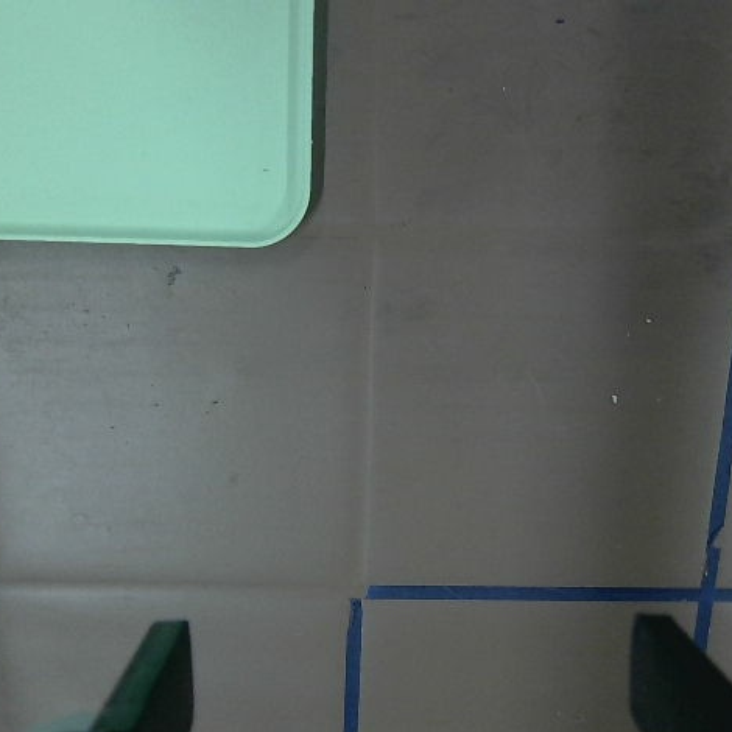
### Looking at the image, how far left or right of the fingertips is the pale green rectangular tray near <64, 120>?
left 7.1 inches

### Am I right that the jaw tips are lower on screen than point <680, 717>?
no

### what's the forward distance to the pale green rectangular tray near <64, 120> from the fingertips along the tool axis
10.7 inches

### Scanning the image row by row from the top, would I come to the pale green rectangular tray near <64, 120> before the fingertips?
yes

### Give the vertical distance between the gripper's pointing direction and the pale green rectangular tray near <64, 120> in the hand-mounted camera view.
up 7.0 inches

